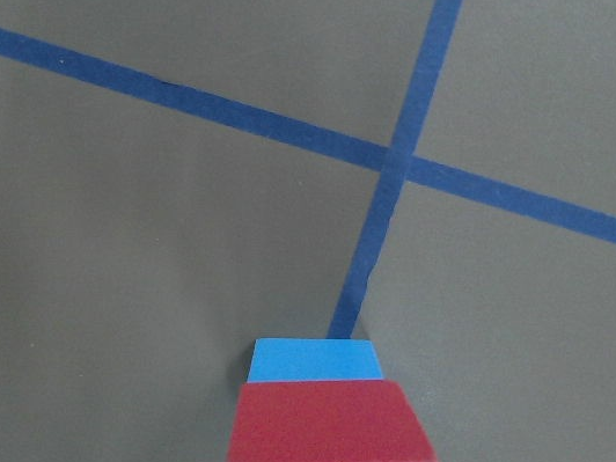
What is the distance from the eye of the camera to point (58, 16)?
0.20 m

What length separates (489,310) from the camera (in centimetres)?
22.3

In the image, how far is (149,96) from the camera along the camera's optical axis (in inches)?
8.12

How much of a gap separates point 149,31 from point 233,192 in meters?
0.07

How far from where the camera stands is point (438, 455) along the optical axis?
234 mm

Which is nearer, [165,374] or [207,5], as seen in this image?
[207,5]

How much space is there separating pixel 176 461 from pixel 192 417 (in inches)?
0.87

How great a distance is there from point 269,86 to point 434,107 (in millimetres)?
64

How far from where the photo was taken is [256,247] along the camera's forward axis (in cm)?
21.7

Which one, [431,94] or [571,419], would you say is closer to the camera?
[431,94]

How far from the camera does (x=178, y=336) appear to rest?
0.731 ft

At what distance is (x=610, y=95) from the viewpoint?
20.8cm

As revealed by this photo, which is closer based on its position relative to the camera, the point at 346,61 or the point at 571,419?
the point at 346,61

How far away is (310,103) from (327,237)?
0.05 metres

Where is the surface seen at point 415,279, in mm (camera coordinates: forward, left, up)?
(220, -43, -20)

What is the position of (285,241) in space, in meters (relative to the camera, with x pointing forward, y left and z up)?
(0.217, 0.009, -0.004)

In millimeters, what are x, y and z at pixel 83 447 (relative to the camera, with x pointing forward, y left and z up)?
(230, 97, -94)

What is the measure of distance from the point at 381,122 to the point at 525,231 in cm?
7.2

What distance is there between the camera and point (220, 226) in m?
0.21

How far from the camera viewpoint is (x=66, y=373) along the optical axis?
0.738ft

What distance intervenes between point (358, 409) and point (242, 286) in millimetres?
87
